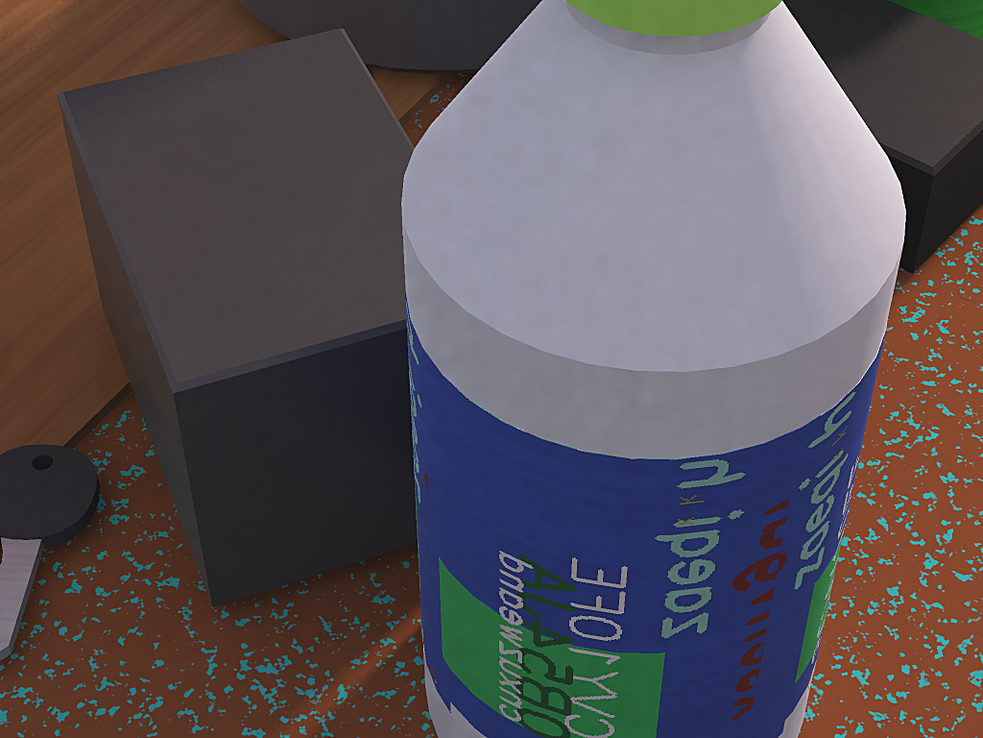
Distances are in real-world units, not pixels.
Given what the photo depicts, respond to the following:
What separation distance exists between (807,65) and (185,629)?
0.548 feet

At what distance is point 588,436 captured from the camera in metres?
0.232

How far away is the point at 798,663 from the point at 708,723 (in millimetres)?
18

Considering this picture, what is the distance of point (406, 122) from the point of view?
0.440 m

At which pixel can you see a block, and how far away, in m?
(259, 300), 0.305 m

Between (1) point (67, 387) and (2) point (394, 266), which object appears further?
(1) point (67, 387)

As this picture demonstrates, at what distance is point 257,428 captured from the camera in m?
0.304

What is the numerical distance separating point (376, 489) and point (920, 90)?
0.521 feet

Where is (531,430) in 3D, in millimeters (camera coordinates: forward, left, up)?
(236, -5, -8)

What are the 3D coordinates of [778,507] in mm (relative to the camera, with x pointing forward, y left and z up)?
(248, -39, -19)

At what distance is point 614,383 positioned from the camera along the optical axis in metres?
0.225

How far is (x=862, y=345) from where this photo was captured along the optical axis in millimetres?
237

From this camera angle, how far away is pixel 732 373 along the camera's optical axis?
22.4cm

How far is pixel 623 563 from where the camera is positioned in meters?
0.249

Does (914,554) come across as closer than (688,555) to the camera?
No

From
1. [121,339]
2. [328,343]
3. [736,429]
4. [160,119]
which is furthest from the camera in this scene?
[121,339]

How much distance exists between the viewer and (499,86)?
230 mm

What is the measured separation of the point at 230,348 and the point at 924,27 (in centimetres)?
20.0
